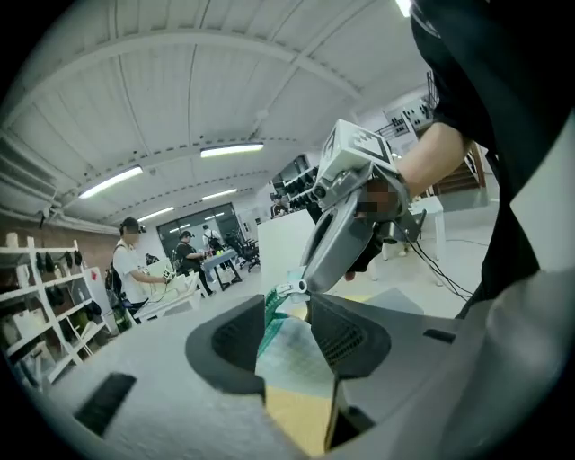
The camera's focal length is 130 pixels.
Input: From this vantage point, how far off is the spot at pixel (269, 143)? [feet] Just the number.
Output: 9.9
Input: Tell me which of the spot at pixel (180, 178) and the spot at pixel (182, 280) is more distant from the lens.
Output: spot at pixel (180, 178)
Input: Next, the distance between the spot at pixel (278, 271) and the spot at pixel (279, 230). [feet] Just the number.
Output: 0.3
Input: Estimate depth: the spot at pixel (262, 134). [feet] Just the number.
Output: 8.7
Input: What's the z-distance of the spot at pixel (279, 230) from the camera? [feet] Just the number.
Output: 1.0
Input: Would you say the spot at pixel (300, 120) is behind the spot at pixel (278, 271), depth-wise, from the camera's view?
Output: Yes.
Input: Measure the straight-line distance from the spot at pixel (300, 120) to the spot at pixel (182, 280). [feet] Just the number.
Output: 11.3
